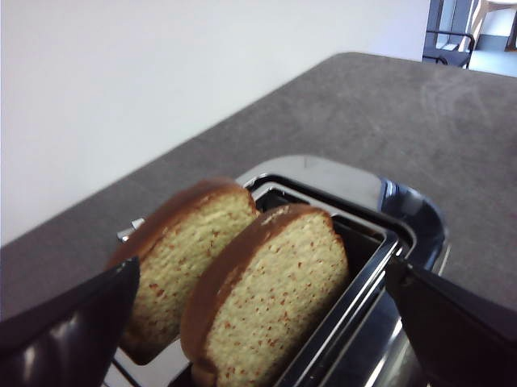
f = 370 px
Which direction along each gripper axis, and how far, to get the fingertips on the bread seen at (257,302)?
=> Left by 0.3 cm, down by 3.5 cm, forward by 2.7 cm.
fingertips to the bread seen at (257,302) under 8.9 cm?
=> Yes.
